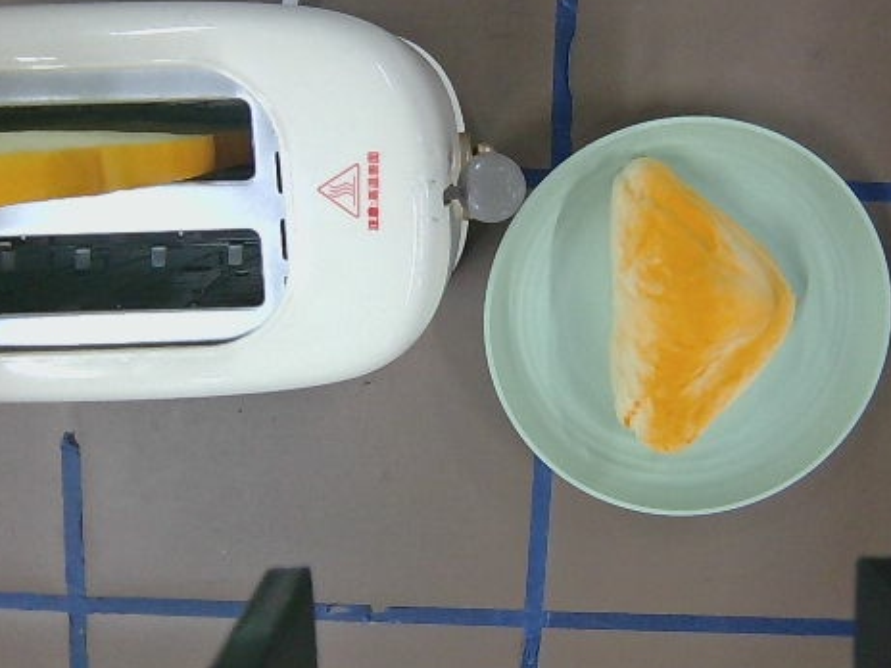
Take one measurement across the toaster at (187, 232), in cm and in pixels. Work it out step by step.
True size ≈ 12.7 cm
Edges: (187, 4), (187, 396)
Size in the image = 396 - 4 = 392 px
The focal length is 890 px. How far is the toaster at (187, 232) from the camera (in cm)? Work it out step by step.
Depth = focal length · true size / size in the image = 890 · 12.7 / 392 = 28.8 cm
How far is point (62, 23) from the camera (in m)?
0.282
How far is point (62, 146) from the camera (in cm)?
24.1
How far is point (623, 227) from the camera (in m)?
0.417
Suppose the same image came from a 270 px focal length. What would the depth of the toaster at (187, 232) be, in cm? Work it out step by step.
Depth = focal length · true size / size in the image = 270 · 12.7 / 392 = 8.7 cm
